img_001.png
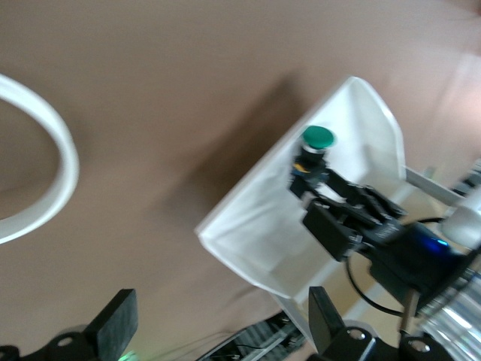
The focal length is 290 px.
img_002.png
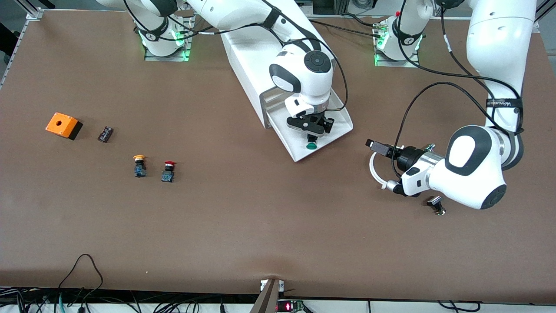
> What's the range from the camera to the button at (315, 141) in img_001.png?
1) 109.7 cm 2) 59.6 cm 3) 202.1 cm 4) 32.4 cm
4)
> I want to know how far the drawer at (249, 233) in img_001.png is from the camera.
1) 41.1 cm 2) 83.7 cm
1)
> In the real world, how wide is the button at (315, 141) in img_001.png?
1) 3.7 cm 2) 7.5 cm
1)
